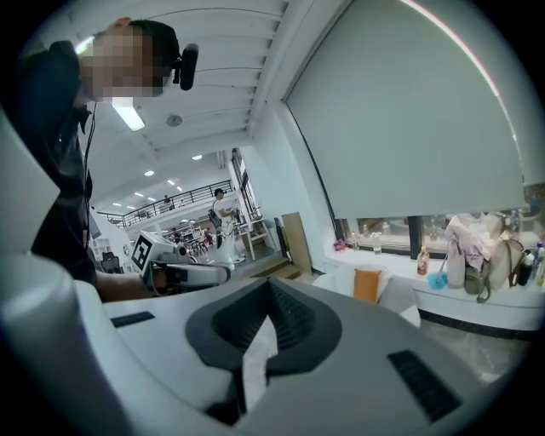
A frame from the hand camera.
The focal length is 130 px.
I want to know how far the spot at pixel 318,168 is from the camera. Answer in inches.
60.5 inches
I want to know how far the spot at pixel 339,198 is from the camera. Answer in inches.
54.5 inches
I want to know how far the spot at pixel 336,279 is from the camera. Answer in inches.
38.3 inches
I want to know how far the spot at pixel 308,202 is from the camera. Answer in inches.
61.0 inches
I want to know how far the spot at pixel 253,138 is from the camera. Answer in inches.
97.7 inches
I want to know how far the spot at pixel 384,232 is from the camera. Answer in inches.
45.5 inches
